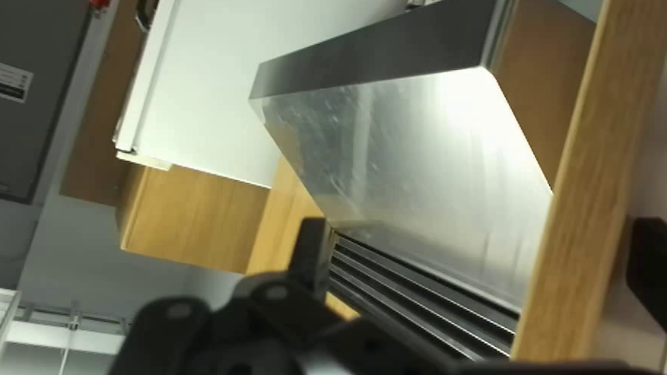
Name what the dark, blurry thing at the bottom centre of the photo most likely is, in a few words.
part of the robot's gripper
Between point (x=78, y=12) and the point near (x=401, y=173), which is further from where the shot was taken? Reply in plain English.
Comparing the point near (x=401, y=173) with point (x=78, y=12), the object at greater depth is point (x=78, y=12).
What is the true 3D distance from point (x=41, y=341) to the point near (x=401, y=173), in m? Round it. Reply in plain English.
As the crow flies, point (x=41, y=341) to the point near (x=401, y=173) is 3.0 m.
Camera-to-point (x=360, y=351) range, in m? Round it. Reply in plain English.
In this image, the depth of point (x=360, y=351) is roughly 0.1 m.
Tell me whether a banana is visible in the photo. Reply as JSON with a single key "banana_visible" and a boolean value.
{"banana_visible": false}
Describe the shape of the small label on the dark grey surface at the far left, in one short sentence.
The label is rectangular.
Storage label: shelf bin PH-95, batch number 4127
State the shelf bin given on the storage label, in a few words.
Bin PH-95
